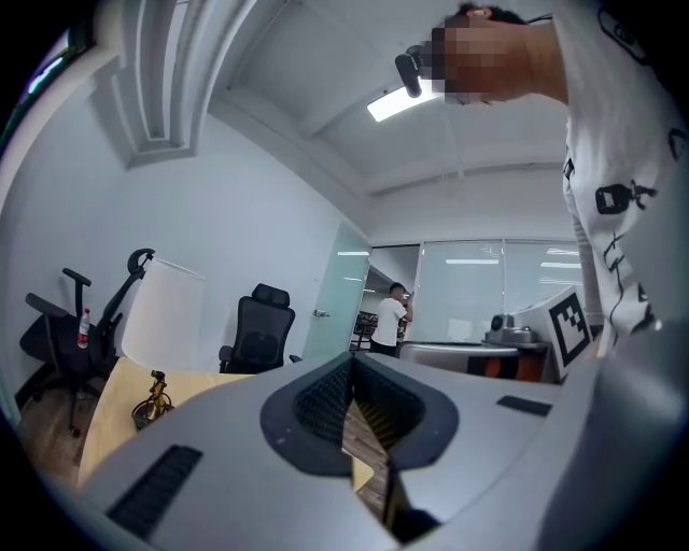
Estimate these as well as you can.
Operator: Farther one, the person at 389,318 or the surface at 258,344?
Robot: the person at 389,318
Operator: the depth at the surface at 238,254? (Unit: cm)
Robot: approximately 136.0cm
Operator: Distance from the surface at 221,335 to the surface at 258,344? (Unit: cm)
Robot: approximately 42.9cm
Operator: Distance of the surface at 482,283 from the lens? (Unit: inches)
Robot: approximately 62.0in
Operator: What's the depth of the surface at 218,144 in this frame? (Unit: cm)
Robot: approximately 106.3cm
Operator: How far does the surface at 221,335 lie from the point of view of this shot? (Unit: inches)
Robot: approximately 49.0in
